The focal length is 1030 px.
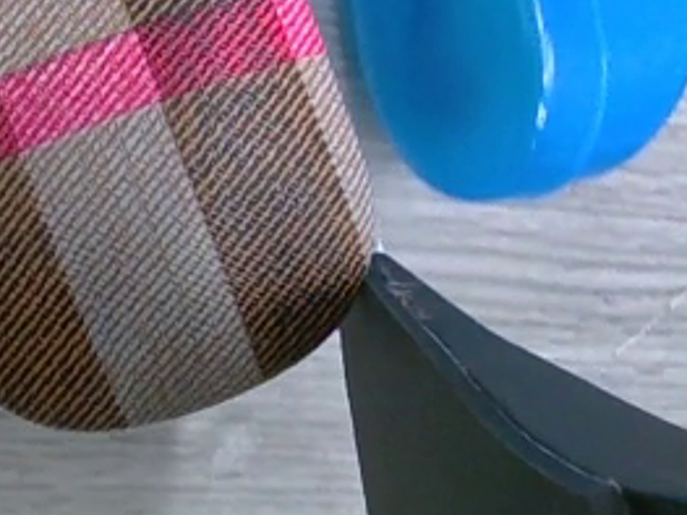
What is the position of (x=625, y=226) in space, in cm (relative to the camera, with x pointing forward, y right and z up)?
(22.8, 5.8, 0.7)

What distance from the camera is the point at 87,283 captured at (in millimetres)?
129

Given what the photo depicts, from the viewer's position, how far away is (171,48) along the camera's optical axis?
4.94 inches

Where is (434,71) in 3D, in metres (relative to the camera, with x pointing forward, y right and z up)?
(0.168, 0.014, 0.030)

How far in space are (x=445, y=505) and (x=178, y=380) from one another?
4.4cm

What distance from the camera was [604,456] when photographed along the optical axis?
82 mm

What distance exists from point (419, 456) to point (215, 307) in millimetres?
34

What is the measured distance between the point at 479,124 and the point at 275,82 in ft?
0.141

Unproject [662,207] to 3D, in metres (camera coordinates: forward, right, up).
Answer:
(0.231, 0.066, 0.011)

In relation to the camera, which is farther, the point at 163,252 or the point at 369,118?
the point at 369,118

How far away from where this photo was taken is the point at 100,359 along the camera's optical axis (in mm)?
132

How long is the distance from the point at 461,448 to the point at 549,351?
12.8 cm

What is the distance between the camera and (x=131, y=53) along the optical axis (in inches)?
4.89

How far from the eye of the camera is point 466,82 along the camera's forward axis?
162mm

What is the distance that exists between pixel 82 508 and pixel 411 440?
9.1cm

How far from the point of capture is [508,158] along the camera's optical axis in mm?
162

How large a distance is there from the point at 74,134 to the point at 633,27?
0.084m

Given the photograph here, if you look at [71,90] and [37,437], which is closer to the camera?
[71,90]

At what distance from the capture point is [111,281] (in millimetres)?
129

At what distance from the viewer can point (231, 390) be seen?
137mm

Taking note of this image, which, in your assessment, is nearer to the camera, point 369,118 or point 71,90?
point 71,90
